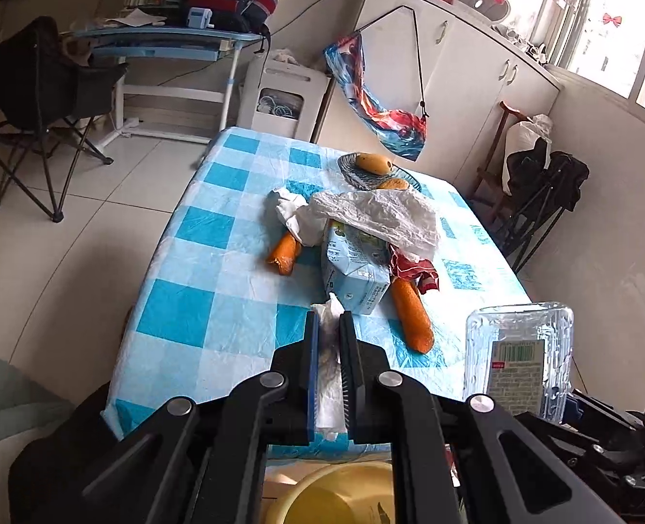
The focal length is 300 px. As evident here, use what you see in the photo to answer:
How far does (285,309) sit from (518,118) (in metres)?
1.620

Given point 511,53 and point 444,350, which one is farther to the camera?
point 511,53

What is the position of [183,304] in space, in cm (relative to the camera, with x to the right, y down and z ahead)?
(-11.6, 3.7, 22.9)

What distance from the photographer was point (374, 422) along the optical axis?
7.0cm

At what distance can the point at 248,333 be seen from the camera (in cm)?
23.2

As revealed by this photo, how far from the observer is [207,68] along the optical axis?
1.169 meters

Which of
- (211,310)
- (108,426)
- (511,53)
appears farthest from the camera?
(511,53)

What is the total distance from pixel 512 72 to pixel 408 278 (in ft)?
4.941

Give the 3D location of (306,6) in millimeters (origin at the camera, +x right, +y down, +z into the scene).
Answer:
(-80, -1212, 1034)

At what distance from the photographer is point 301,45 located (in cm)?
117.5

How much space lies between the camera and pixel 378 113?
1189 millimetres

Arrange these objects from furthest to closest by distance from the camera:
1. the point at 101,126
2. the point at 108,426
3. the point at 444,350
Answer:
1. the point at 101,126
2. the point at 444,350
3. the point at 108,426

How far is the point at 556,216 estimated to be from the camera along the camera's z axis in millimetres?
1028

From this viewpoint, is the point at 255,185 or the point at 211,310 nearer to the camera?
the point at 211,310

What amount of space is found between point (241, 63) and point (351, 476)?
4.835ft

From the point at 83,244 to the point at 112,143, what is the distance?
2.427 feet

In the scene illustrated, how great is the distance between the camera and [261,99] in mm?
1180

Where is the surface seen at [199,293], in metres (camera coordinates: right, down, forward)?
(-0.106, 0.028, 0.243)

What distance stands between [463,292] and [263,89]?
121.2 centimetres

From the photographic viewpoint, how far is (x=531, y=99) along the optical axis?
3.753ft

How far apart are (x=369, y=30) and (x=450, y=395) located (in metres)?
1.315

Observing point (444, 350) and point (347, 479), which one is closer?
point (444, 350)

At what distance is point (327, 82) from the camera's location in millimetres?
1135
